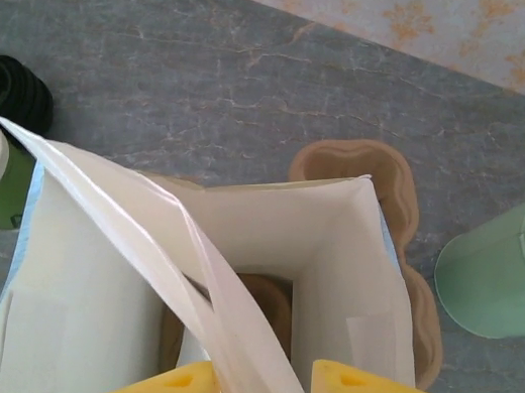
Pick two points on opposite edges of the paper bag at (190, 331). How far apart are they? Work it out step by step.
Actual size: about 12.2 cm
Endpoints: (0, 301), (412, 366)
Size in the image = sqrt((412 - 0)^2 + (366 - 301)^2) = 417 px
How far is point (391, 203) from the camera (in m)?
0.340
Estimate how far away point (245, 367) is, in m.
0.094
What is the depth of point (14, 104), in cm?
37.2
